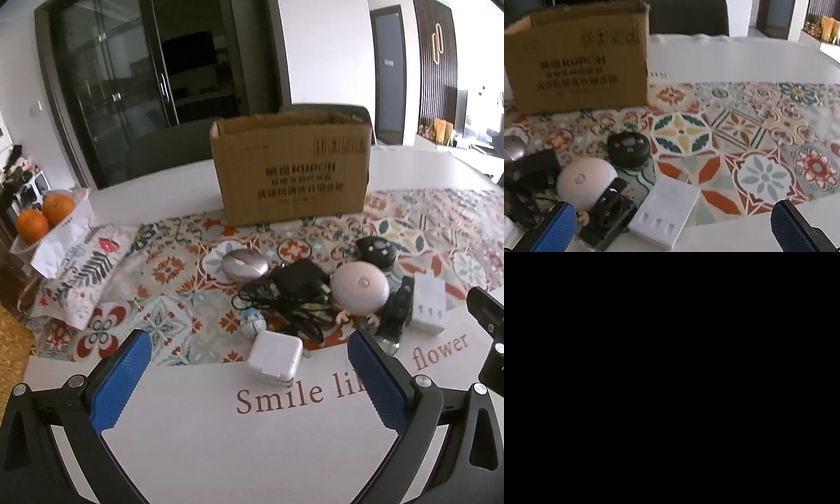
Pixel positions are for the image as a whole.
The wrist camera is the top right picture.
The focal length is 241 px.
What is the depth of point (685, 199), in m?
0.242
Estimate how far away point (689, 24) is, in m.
0.809
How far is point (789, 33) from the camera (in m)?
2.569
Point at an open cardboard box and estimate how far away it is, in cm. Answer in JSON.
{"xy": [576, 61], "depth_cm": 31.1}
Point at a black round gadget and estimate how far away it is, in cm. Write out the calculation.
Position in the image: (628, 147)
Opposite edges: (606, 151), (650, 151)
Apparent size = 650 - 606 = 44 px
Actual size ≈ 5.4 cm
Depth = focal length × actual size / apparent size = 241 × 5.4 / 44 = 29.6 cm
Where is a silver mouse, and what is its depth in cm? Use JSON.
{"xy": [508, 151], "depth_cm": 26.6}
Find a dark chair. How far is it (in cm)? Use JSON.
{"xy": [689, 14], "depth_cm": 79.8}
